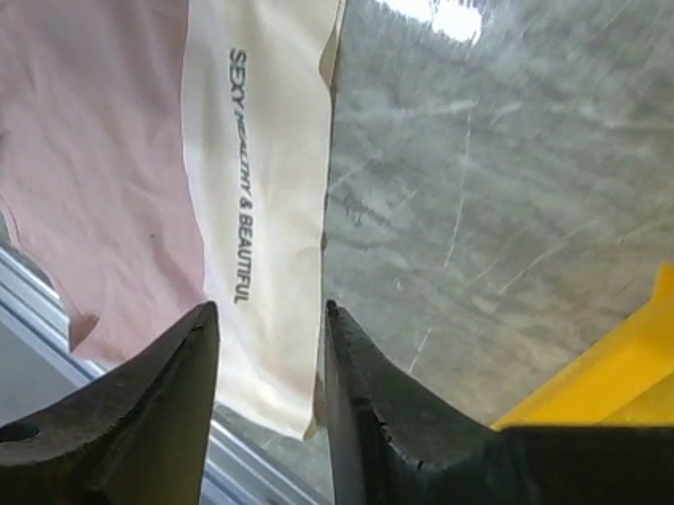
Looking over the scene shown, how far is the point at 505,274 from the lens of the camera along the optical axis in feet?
0.794

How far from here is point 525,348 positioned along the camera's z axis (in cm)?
25.4

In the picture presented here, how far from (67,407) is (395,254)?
191mm

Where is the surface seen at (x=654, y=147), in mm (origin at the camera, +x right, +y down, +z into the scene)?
(95, -32, 194)

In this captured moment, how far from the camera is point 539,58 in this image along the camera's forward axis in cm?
19.7

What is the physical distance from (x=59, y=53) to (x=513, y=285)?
0.245 m

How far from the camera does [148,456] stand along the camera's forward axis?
8.4 centimetres

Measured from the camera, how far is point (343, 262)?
281 millimetres

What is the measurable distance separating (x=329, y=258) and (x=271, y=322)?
0.062m

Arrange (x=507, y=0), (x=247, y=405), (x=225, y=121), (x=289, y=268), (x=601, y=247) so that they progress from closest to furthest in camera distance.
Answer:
(x=507, y=0)
(x=601, y=247)
(x=225, y=121)
(x=289, y=268)
(x=247, y=405)

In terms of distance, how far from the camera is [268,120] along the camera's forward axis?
0.263 m

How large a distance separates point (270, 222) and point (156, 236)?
83mm

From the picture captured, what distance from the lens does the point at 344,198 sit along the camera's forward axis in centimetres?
26.3

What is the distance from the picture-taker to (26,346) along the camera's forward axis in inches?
20.02

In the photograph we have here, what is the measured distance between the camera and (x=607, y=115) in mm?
196

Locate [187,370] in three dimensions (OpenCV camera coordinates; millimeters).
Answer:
(-27, 21, 113)

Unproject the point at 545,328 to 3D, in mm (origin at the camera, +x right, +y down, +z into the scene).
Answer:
(79, 29, 245)

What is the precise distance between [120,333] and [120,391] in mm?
349

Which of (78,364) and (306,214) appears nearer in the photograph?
(306,214)

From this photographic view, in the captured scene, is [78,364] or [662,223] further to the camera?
[78,364]

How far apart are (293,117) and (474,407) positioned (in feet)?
0.489

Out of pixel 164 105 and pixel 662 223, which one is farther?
pixel 164 105

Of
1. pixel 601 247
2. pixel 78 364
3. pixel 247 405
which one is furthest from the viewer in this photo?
pixel 78 364
